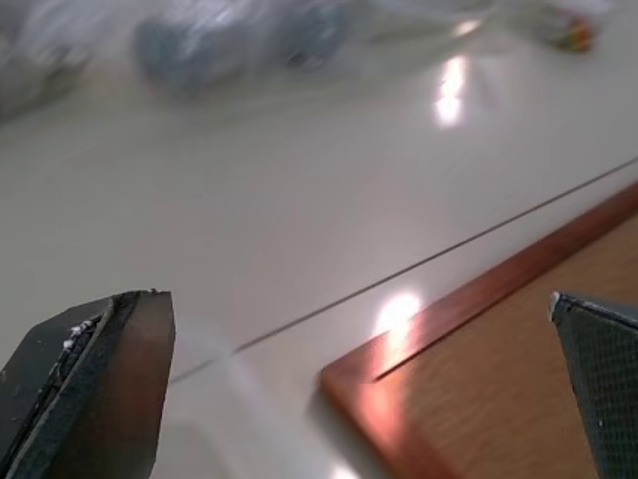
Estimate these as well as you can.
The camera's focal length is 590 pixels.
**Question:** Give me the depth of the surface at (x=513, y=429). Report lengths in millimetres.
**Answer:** 244 mm

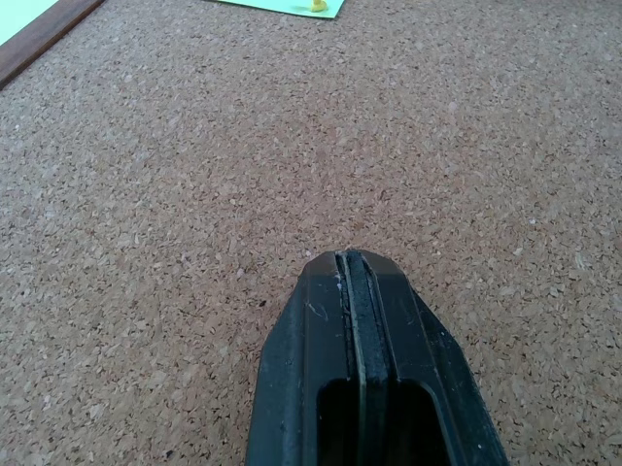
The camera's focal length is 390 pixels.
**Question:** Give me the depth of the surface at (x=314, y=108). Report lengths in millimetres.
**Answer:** 141 mm

